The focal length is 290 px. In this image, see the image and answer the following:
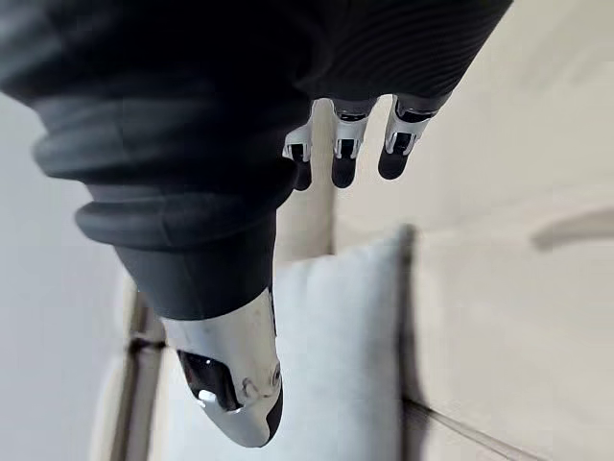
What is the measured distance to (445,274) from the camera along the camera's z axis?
305 millimetres

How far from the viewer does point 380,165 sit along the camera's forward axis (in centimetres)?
18.1

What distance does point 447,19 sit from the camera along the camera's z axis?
0.06m

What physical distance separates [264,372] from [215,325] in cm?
2.4

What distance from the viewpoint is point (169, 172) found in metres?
0.05

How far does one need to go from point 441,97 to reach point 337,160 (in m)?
0.09

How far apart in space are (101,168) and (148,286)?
0.03 meters

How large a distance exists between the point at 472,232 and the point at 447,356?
0.411 ft

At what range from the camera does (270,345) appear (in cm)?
8.2

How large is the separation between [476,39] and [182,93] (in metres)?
0.07

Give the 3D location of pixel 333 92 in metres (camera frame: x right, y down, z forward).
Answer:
(0.009, -0.039, 0.077)

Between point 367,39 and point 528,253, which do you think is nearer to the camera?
point 367,39

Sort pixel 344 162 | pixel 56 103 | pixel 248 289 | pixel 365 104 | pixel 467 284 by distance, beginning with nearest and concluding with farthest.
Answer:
1. pixel 56 103
2. pixel 248 289
3. pixel 365 104
4. pixel 344 162
5. pixel 467 284

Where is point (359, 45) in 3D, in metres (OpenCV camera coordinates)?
(0.012, -0.041, 0.060)

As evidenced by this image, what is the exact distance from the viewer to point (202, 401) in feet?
0.28

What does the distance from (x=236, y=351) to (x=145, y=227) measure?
0.04 meters

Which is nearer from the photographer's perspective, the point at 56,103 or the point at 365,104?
the point at 56,103

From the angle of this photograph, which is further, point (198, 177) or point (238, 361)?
point (238, 361)

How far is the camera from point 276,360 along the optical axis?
8.7 cm

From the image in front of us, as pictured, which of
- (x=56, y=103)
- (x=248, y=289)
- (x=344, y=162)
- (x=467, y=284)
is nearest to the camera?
(x=56, y=103)

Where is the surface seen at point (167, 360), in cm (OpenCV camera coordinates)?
(-28.3, 25.4, 61.9)

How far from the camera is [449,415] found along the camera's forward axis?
27.9 cm

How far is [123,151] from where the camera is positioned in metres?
0.05
